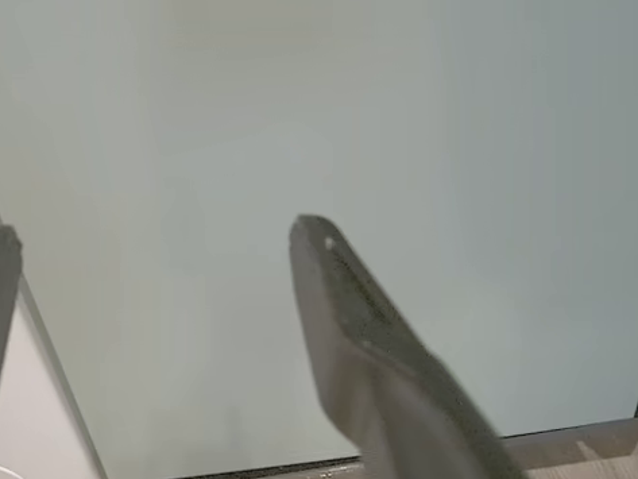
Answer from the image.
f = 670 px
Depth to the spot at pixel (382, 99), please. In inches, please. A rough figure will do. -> 14 inches
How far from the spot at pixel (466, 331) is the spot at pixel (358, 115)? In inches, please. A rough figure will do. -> 8 inches
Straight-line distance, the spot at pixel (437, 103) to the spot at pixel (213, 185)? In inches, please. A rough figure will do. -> 5 inches
